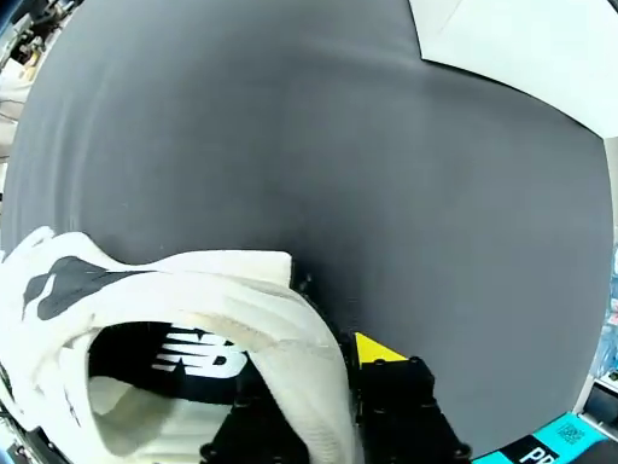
the surface at column 279, row 98 depth estimate:
15.8 cm
estimated depth of the surface at column 172, row 152:
16.2 cm
nearer to lens (the surface at column 252, row 402 / the surface at column 424, row 170):
The surface at column 252, row 402
distance camera to the surface at column 552, row 285:
14.7 cm
the surface at column 477, row 416 depth (from camera):
14.9 cm
estimated depth of the surface at column 491, row 371:
14.9 cm
Euclidean the surface at column 279, row 98–the surface at column 491, row 371:
27.4 cm
